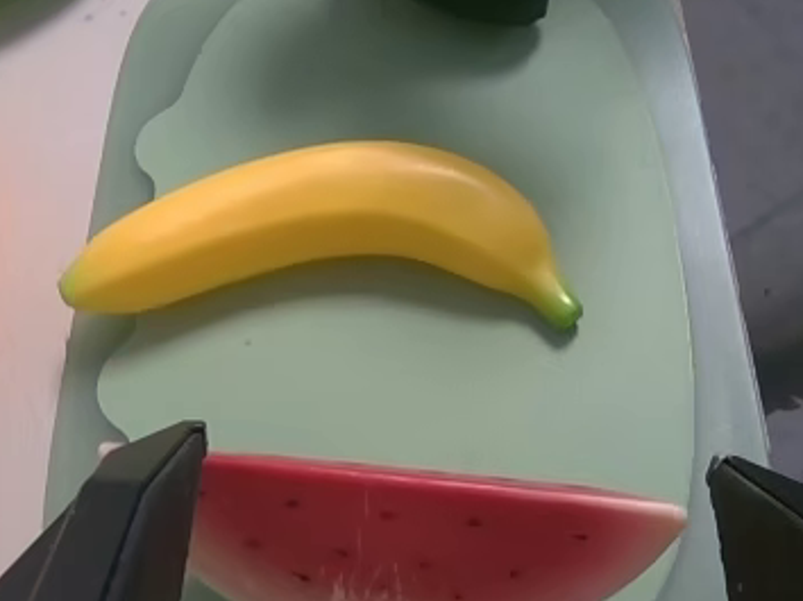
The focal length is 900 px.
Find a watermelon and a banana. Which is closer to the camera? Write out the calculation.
Watermelon: at (350, 554), depth ≈ 19.8 cm
Banana: at (361, 198), depth ≈ 26.6 cm
Compare the depths: 19.8 < 26.6
Closer to the camera: watermelon
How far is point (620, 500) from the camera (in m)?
0.180
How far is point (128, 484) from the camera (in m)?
0.103
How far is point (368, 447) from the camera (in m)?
0.255
